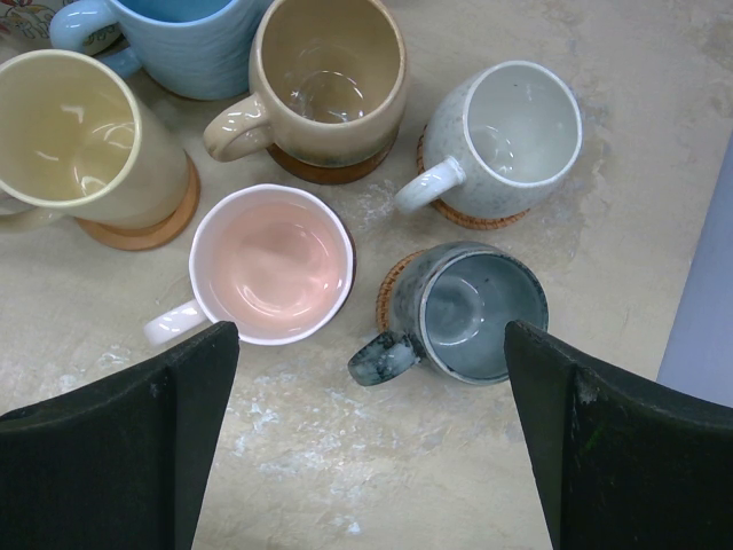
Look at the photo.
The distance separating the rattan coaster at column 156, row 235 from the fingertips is 23.7 centimeters.
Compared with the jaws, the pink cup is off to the left.
